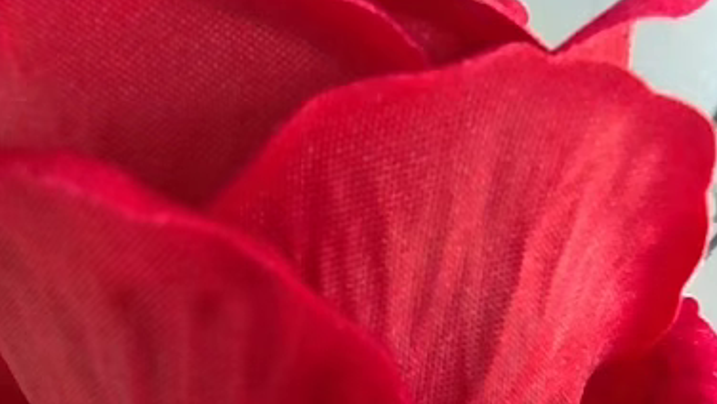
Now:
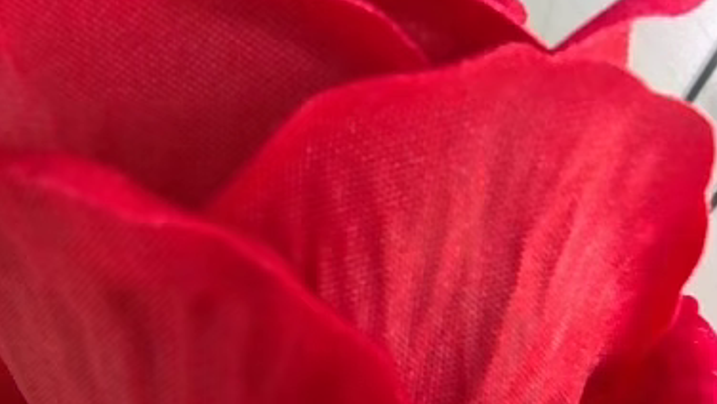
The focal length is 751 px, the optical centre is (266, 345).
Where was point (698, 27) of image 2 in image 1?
out of view
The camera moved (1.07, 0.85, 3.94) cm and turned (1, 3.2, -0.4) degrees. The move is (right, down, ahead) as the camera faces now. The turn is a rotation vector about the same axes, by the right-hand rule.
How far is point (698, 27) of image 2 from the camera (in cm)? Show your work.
Same point in image 1: out of view, so can't triangulate
Depth by eye: about 283.7 cm
